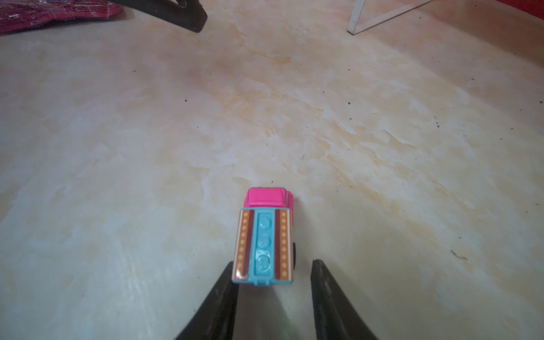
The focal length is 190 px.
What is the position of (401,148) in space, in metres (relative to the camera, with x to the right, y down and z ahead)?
(0.105, -0.012, 0.156)

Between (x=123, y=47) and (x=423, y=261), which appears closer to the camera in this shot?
(x=423, y=261)

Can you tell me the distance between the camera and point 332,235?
0.386 ft

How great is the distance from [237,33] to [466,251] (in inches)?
11.12

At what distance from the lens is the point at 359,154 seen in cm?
15.0

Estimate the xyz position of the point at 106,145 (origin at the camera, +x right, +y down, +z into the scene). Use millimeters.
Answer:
(-124, -13, 141)

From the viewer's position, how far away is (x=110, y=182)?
0.127 m

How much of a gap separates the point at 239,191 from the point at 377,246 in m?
0.092

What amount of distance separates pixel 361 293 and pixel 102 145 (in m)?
0.195

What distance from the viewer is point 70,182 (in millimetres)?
125

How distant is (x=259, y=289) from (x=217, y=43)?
0.759ft

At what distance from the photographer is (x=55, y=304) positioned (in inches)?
3.68

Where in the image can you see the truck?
(264, 238)

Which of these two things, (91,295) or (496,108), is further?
(496,108)

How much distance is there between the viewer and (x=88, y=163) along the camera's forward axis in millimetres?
132

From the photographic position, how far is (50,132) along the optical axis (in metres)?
0.144

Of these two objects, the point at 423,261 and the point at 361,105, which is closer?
the point at 423,261

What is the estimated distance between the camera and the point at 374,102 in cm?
18.3
